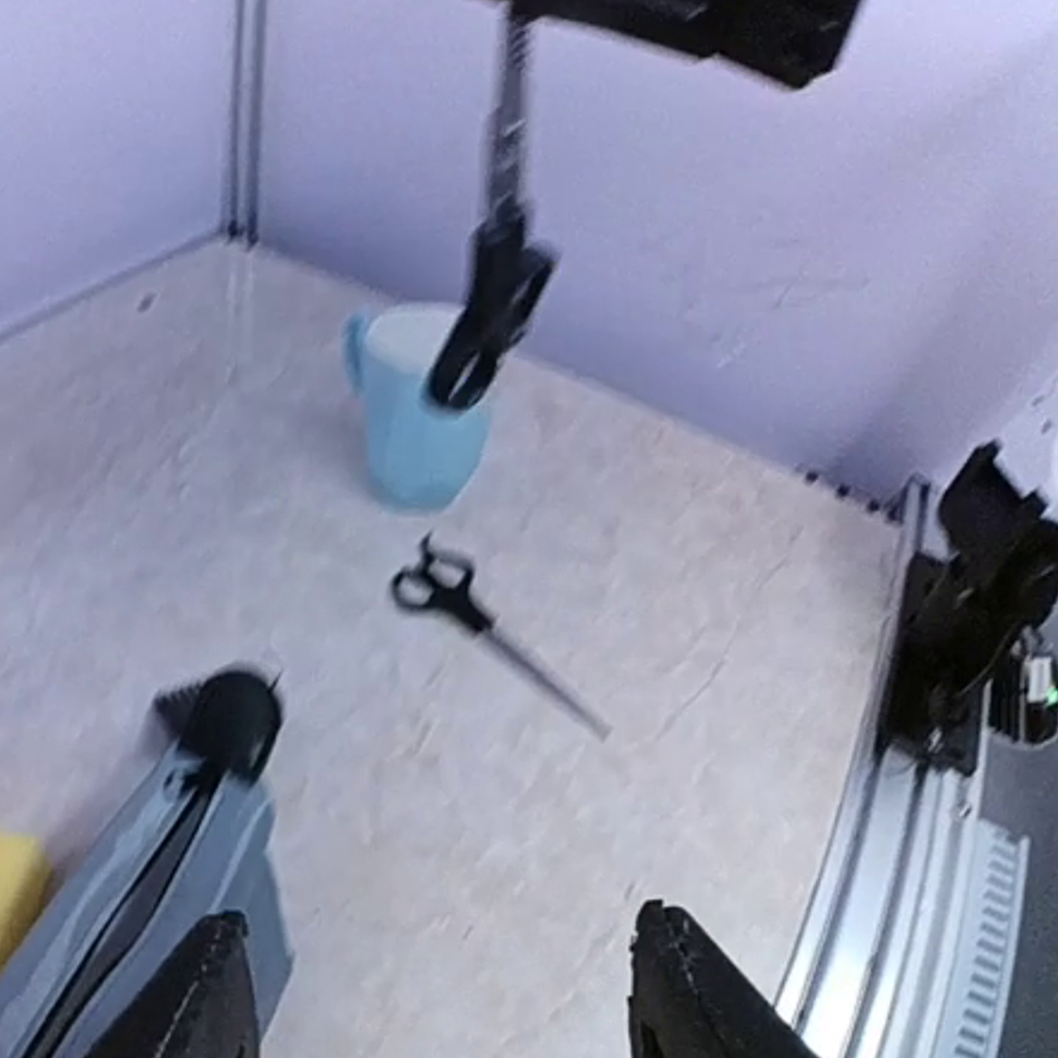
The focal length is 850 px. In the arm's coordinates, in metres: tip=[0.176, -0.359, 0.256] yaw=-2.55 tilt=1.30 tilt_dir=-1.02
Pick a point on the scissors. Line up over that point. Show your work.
Scissors: pixel (483, 315)
Going straight down, the gripper lands: below the image
Gap right in the image ≈ 0.010 m
Gap up in the image ≈ 0.138 m
Image right, in the arm's axes = (cos(yaw), sin(yaw)) = (cos(-2.55), sin(-2.55)) = (-0.830, -0.558)
Image up, in the arm's axes = (-sin(yaw), cos(yaw)) = (0.558, -0.830)
Move = gap right × image right + gap up × image up = 0.010 × (-0.830, -0.558) + 0.138 × (0.558, -0.830) = (0.069, -0.120) m
Target = tip + move = (0.176, -0.359) + (0.069, -0.120) = (0.245, -0.479) m
Length of the move = √(0.069² + (-0.120)²) = 0.138 m
Lined up already (within 0.02 m)? 0.138 ≥ 0.02, so no
